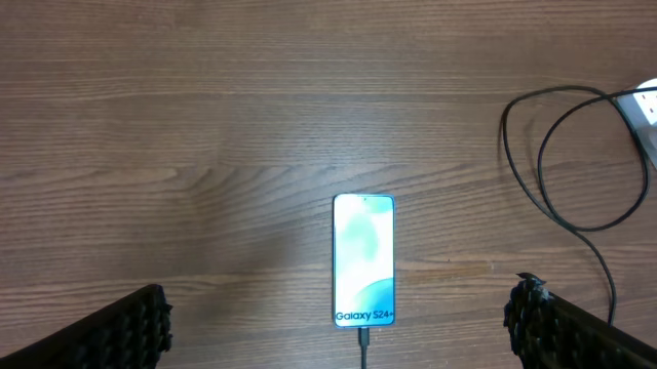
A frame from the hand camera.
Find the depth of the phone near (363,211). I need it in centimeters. 40.7
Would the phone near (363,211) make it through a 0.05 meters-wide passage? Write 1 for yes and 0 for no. 0
